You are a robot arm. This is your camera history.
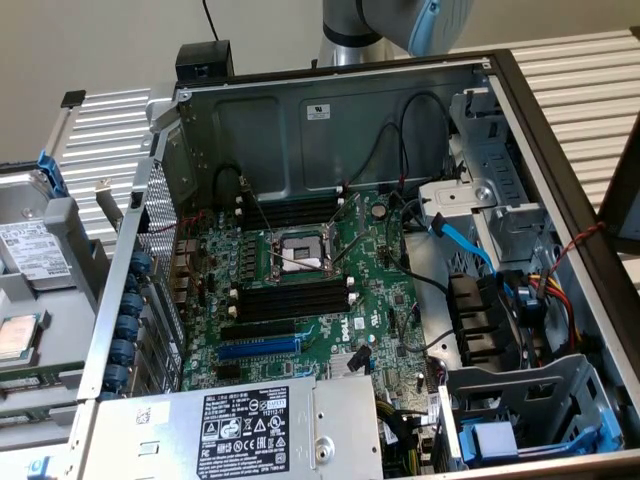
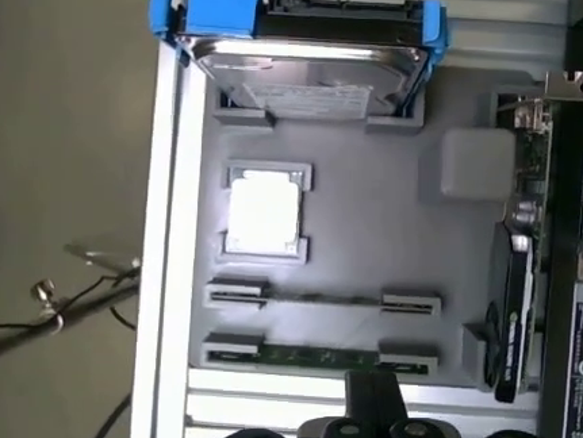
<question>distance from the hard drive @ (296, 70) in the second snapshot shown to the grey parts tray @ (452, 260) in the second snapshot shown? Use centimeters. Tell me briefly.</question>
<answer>Straight line: 17.8 centimetres.</answer>
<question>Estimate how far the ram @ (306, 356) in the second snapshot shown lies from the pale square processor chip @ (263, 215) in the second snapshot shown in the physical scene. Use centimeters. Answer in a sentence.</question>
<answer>The distance is about 9.3 centimetres.</answer>
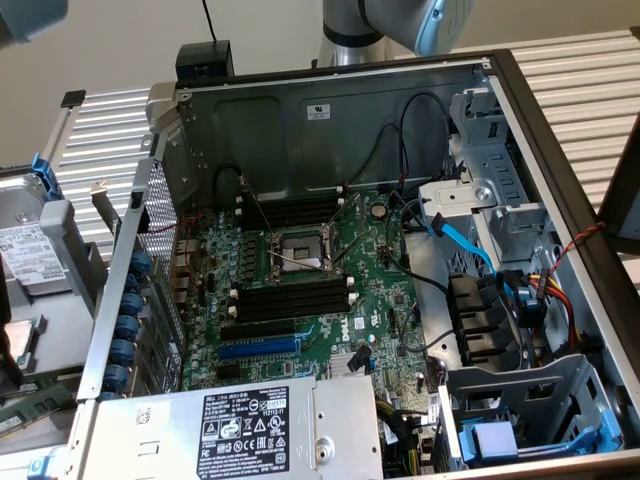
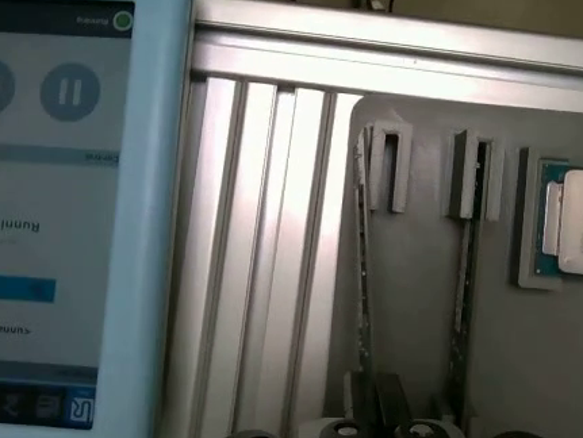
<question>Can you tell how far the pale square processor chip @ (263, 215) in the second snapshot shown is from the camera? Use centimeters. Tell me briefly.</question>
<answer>Roughly 34.0 centimetres from the viewpoint.</answer>
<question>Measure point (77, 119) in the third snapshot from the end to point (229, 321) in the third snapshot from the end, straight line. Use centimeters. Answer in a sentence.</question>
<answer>The distance is about 103.3 centimetres.</answer>
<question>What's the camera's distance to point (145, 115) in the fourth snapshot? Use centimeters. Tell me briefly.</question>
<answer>Around 20.3 centimetres.</answer>
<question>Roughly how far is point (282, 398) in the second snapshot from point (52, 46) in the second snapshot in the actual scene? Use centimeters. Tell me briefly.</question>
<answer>roughly 116.7 centimetres</answer>
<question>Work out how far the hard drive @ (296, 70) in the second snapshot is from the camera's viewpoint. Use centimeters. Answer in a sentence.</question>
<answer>It's 22.8 centimetres away.</answer>
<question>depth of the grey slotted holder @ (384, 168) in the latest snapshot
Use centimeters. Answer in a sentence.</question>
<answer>The depth is 22.2 centimetres.</answer>
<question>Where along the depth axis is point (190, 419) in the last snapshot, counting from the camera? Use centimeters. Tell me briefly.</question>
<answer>Roughly 23.8 centimetres from the viewpoint.</answer>
